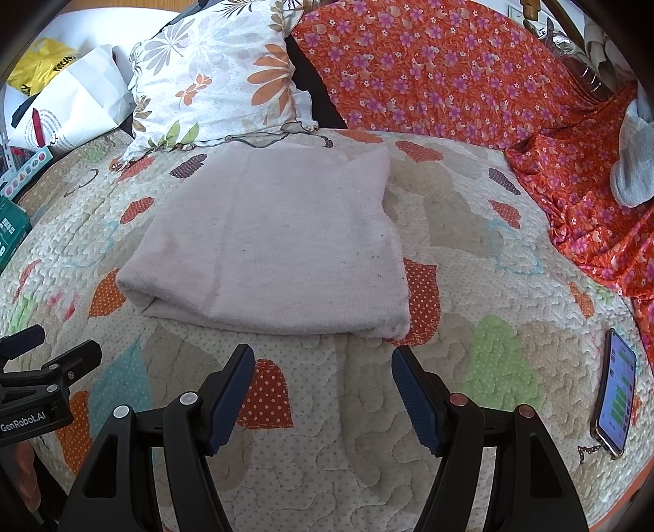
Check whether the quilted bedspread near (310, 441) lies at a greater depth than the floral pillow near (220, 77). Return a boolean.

False

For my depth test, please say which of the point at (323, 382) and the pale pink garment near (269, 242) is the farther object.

The pale pink garment near (269, 242)

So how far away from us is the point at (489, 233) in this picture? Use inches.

10.2 inches

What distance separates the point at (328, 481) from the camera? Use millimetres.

106 millimetres

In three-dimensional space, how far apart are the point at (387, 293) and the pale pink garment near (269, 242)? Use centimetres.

9.0 centimetres

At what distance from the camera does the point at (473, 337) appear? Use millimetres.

170 millimetres

